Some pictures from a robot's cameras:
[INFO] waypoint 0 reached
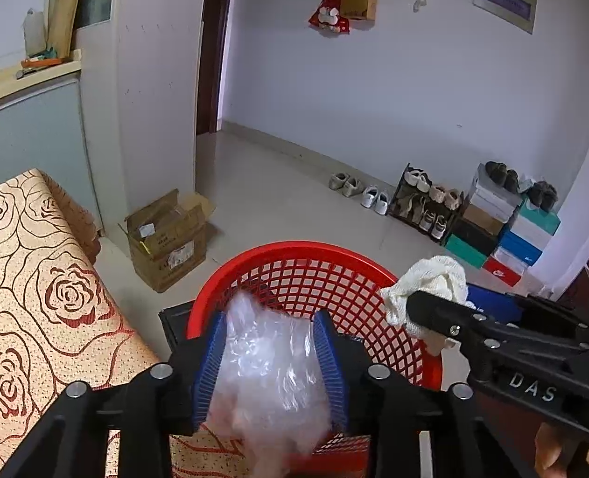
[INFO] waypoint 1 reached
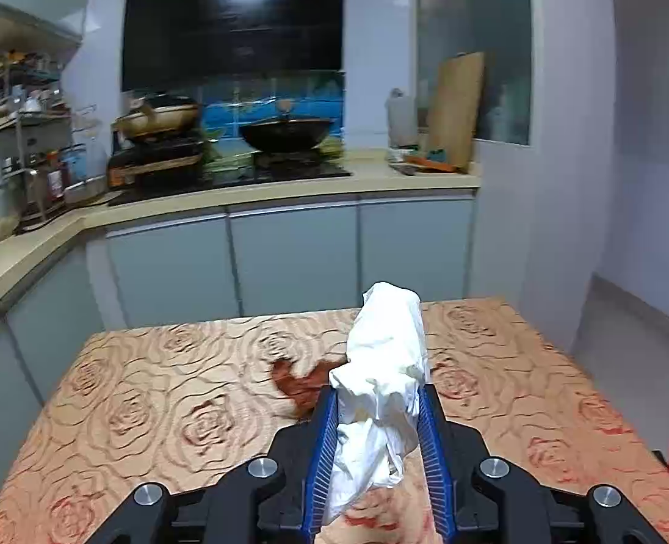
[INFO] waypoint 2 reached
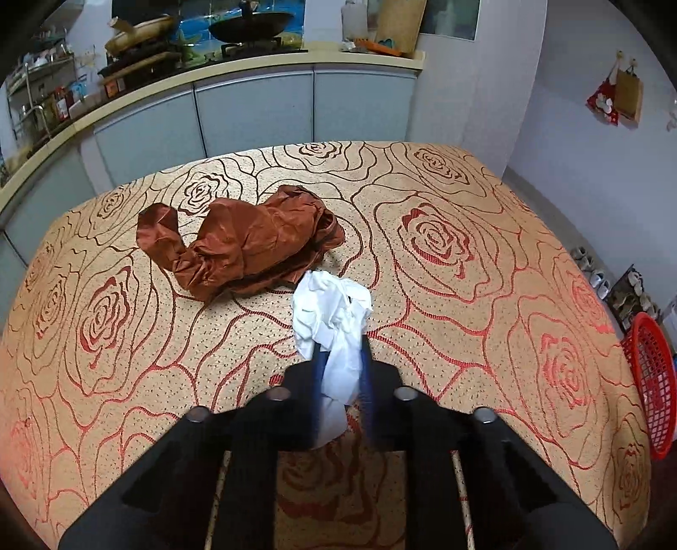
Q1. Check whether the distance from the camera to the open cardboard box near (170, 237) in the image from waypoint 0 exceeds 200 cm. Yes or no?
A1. no

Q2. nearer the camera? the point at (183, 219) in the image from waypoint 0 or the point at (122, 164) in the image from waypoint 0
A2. the point at (122, 164) in the image from waypoint 0

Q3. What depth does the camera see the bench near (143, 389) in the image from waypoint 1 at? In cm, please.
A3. about 38 cm

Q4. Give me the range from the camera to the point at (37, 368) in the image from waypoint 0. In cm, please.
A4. about 12 cm

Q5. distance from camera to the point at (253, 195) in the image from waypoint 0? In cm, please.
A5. about 155 cm

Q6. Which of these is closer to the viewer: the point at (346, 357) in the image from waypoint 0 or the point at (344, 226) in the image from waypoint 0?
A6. the point at (346, 357) in the image from waypoint 0

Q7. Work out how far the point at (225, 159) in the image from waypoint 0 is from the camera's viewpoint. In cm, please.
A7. about 181 cm

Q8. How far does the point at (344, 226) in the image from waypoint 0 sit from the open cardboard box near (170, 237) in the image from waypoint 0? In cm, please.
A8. about 90 cm

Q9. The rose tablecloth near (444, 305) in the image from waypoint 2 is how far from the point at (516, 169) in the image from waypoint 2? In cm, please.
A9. about 230 cm

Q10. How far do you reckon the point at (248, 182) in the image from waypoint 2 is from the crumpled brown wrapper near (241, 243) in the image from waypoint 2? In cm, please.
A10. about 14 cm

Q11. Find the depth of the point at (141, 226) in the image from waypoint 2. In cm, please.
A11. about 9 cm

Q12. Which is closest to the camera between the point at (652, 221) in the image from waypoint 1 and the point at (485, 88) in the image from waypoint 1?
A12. the point at (485, 88) in the image from waypoint 1

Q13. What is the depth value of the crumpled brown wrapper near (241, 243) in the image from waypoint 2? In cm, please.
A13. about 11 cm

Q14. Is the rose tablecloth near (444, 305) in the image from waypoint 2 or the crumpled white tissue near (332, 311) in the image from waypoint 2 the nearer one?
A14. the crumpled white tissue

